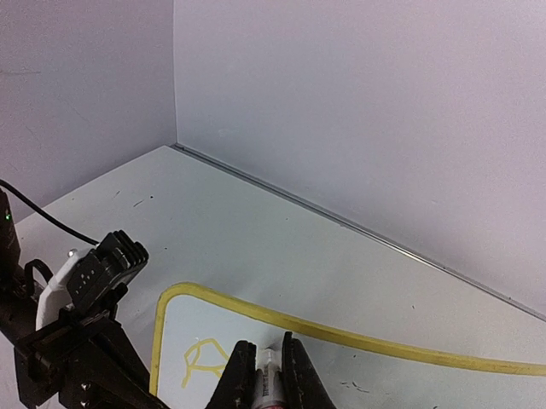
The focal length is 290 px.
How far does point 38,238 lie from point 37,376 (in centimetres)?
38.9

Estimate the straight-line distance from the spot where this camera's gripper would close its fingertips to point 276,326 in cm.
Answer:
3.9

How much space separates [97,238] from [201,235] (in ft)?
0.581

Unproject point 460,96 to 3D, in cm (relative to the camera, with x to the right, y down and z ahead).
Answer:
(27.2, -15.3, 33.1)

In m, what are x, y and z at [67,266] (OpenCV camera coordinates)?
(-0.113, 0.035, 0.138)

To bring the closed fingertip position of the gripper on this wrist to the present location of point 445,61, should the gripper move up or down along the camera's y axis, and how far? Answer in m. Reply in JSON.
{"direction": "up", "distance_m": 0.251}

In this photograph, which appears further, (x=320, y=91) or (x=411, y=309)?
(x=320, y=91)

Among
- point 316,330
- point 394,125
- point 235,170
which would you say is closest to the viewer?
point 316,330

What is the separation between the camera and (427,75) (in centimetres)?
34.6

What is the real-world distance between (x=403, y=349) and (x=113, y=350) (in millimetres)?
179

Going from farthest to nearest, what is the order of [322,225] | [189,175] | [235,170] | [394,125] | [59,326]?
1. [235,170]
2. [189,175]
3. [322,225]
4. [394,125]
5. [59,326]

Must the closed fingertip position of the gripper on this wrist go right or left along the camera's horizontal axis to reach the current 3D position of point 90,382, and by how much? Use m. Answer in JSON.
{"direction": "left", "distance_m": 0.115}

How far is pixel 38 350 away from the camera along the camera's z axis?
0.124 metres

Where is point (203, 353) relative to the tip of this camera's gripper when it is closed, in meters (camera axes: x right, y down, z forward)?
(-0.036, 0.029, 0.049)

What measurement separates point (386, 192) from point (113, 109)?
575 mm

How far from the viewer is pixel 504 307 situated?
1.198ft

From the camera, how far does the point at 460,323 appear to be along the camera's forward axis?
346 millimetres

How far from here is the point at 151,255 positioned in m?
0.413

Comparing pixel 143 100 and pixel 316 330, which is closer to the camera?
pixel 316 330

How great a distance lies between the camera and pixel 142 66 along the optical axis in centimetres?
56.3

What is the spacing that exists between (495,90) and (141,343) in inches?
22.02

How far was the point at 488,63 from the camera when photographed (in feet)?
0.931

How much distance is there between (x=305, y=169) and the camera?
0.553 m

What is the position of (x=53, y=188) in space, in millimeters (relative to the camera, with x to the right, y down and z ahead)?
(-442, -35, 499)

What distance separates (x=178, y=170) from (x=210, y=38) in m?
0.290

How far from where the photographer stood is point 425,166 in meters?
0.411

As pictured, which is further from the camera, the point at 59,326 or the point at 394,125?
the point at 394,125
